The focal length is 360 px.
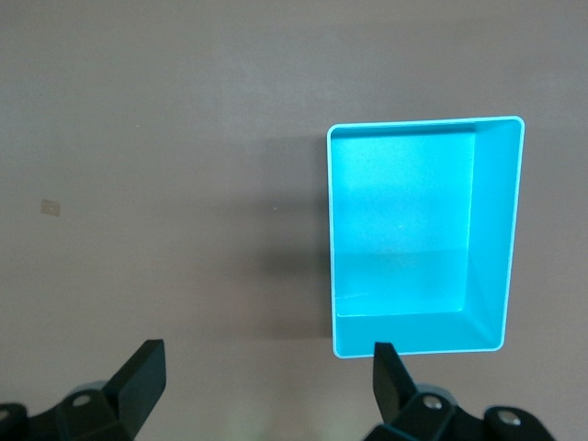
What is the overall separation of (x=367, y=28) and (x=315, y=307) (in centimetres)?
42.9

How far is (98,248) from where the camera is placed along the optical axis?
22.37 inches

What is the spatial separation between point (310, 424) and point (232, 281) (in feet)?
1.013

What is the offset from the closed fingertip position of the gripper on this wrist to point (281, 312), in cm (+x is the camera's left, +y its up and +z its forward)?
(1.4, -9.2, 42.9)

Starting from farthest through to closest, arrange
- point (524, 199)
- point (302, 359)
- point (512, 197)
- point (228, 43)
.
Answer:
1. point (302, 359)
2. point (524, 199)
3. point (228, 43)
4. point (512, 197)

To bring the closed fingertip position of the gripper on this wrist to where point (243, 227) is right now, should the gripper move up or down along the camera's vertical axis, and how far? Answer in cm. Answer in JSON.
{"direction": "up", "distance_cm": 5.1}

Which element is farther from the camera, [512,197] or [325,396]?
[325,396]

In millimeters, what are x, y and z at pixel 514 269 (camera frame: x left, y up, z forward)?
(-356, -78, 577)

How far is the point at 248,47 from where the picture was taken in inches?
19.77

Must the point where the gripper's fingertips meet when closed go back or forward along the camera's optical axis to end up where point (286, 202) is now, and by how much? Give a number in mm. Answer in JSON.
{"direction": "forward", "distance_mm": 388}

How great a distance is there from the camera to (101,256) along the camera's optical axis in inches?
22.48

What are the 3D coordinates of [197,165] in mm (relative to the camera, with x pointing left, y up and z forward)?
(150, 85, 539)

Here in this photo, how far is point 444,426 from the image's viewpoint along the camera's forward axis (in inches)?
3.75

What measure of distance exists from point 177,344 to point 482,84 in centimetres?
63.4

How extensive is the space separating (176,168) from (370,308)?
38.2 cm

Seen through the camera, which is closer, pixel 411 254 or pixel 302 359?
pixel 411 254

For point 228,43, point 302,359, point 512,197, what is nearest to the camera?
point 512,197

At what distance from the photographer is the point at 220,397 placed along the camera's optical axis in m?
0.630

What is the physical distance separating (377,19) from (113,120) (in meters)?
0.408

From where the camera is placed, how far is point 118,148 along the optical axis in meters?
0.533

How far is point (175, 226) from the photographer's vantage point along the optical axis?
560mm

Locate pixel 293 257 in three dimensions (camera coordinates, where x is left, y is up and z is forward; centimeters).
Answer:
(0.4, -5.7, 57.2)

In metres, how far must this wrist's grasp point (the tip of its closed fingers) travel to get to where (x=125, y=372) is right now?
0.064

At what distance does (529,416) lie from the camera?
0.098m

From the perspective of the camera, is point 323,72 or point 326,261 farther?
point 326,261

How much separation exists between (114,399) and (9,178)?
23.23 inches

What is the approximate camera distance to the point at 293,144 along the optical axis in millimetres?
532
